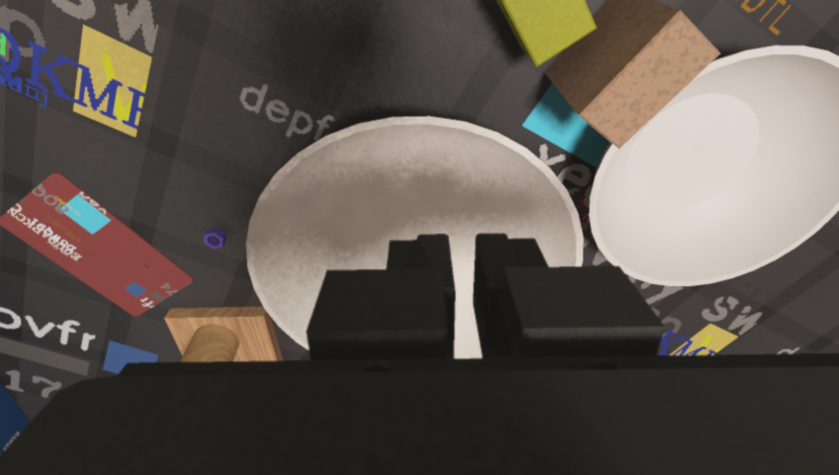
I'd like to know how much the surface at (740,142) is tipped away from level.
0 degrees.
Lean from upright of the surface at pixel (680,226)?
49 degrees.
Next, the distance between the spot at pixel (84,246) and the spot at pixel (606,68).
10.7 inches.
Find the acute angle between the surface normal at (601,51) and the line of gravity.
90 degrees.
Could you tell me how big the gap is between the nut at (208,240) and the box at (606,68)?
7.1 inches.
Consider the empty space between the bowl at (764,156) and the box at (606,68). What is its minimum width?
0.2 inches.
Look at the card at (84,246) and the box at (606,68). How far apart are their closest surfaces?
8.6 inches.
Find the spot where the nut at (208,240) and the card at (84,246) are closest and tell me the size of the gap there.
1.2 inches.
